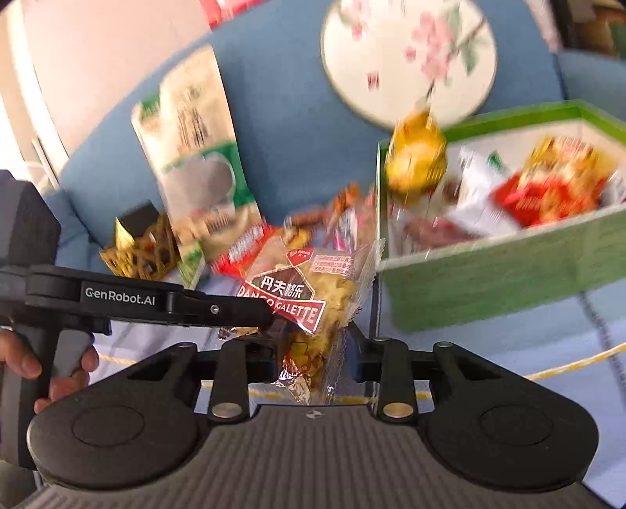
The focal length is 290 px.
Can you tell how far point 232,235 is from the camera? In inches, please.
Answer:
roughly 14.5 in
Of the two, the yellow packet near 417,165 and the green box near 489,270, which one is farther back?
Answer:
the yellow packet
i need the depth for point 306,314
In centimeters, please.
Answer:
roughly 13.9 cm
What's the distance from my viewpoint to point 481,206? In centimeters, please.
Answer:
roughly 18.6 cm
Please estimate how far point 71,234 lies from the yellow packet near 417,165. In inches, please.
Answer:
roughly 27.0 in
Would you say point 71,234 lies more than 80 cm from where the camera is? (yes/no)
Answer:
no
